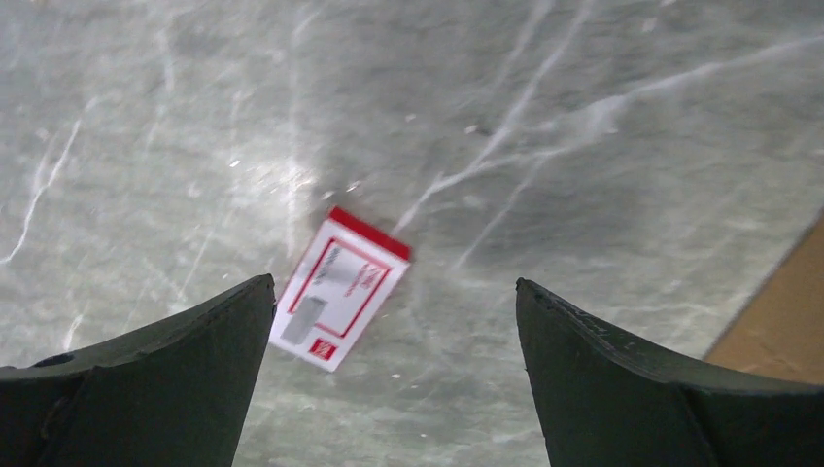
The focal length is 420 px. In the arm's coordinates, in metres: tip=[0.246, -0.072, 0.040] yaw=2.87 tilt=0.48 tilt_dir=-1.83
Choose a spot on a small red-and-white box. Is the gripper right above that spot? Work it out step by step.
Small red-and-white box: pixel (353, 265)
Going straight down, the gripper lands at: (396, 260)
Offset right in the image ≈ -0.018 m
Offset up in the image ≈ -0.003 m
Image right, in the arm's axes = (cos(yaw), sin(yaw)) = (cos(2.87), sin(2.87)) = (-0.963, 0.268)
Image up, in the arm's axes = (-sin(yaw), cos(yaw)) = (-0.268, -0.963)
Move = offset right × image right + offset up × image up = -0.018 × (-0.963, 0.268) + (-0.003) × (-0.268, -0.963) = (0.018, -0.002) m
Goal = tip + move = (0.246, -0.072) + (0.018, -0.002) = (0.264, -0.074) m
Distance to move = √(0.018² + (-0.002)²) = 0.018 m
Lined up (within 0.02 m)? 0.018 < 0.02, so yes
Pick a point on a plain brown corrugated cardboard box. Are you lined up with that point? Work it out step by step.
Plain brown corrugated cardboard box: pixel (771, 342)
Going straight down, the gripper lands at: (396, 260)
Offset right in the image ≈ 0.150 m
Offset up in the image ≈ -0.030 m
Image right, in the arm's axes = (cos(yaw), sin(yaw)) = (cos(2.87), sin(2.87)) = (-0.963, 0.268)
Image up, in the arm's axes = (-sin(yaw), cos(yaw)) = (-0.268, -0.963)
Move = offset right × image right + offset up × image up = 0.150 × (-0.963, 0.268) + (-0.030) × (-0.268, -0.963) = (-0.136, 0.069) m
Goal = tip + move = (0.246, -0.072) + (-0.136, 0.069) = (0.110, -0.003) m
Distance to move = √((-0.136)² + 0.069²) = 0.153 m
Lined up (within 0.02 m)? 0.153 ≥ 0.02, so no
